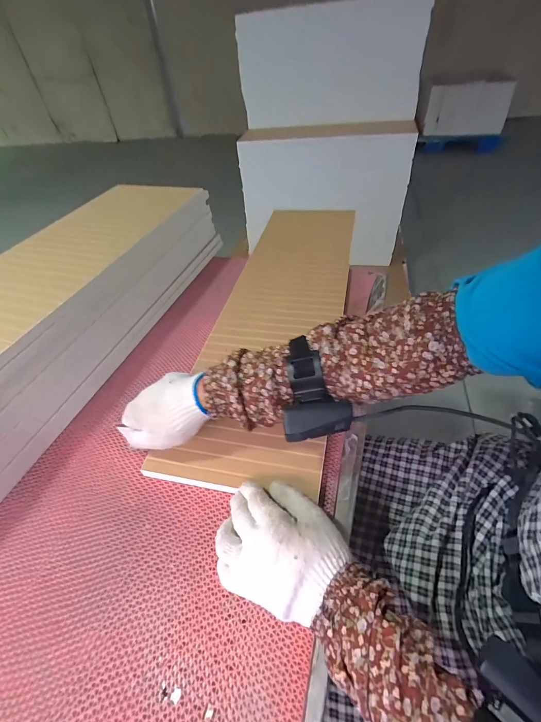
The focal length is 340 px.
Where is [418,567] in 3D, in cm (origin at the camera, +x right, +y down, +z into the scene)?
(16.6, 23.2, 37.9)

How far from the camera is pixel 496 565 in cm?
37.1

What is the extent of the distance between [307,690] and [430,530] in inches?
8.41

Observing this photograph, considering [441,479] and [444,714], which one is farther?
[441,479]

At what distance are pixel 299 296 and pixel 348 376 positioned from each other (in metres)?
0.330

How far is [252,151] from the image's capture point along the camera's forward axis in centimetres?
127.5

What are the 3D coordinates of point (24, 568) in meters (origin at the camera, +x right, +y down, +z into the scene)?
(-0.292, 0.246, 0.400)

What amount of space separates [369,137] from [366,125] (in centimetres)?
6.4

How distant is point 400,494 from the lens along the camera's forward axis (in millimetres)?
470

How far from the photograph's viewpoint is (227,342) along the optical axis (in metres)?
0.565

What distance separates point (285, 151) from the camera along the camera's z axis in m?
1.191

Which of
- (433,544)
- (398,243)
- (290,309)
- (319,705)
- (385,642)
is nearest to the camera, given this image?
(385,642)

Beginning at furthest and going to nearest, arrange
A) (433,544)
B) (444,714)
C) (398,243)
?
(398,243)
(433,544)
(444,714)

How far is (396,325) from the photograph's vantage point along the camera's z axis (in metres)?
0.319

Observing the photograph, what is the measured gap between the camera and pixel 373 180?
1282 mm

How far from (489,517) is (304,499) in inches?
9.16

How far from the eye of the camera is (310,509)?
342 millimetres

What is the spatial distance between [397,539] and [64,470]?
0.451m

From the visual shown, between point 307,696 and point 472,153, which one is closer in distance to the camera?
point 307,696

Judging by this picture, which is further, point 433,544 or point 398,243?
point 398,243

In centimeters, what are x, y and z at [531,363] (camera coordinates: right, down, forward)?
(20.1, 0.2, 26.0)

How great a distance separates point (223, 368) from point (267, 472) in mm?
140

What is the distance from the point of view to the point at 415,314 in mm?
304
